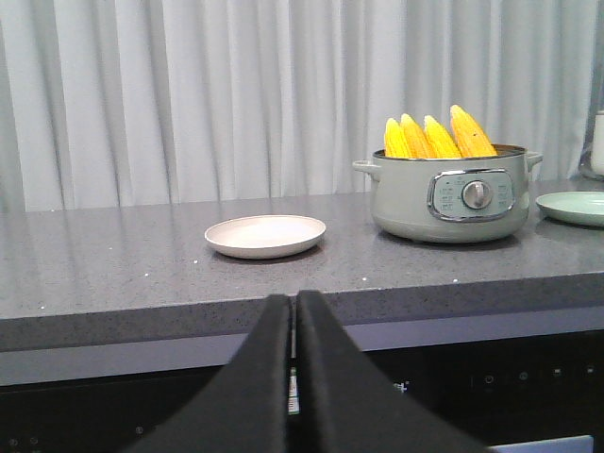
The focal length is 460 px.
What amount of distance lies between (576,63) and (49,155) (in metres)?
1.290

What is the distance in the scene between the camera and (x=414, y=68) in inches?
44.73

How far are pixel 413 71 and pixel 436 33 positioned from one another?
0.098m

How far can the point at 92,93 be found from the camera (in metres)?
1.093

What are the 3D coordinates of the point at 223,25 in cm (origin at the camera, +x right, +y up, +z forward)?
(-15.7, 41.8, 108.7)

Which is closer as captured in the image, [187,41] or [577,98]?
[187,41]

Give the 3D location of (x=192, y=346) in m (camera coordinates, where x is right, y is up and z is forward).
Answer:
(-0.118, -0.168, 0.563)

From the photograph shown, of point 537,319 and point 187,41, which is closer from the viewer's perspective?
point 537,319

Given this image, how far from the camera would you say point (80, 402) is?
0.564 m

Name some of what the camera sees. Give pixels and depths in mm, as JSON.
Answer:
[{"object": "cream plate", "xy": [265, 234], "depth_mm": 787}]

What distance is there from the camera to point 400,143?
0.789 meters

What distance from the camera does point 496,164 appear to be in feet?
2.151

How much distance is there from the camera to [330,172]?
45.96 inches

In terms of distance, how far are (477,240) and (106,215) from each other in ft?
2.522

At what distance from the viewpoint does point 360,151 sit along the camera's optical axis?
1.170 m

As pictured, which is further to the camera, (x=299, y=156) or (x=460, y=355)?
(x=299, y=156)

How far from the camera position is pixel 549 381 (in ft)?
2.027

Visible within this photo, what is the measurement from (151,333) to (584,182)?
108.3cm
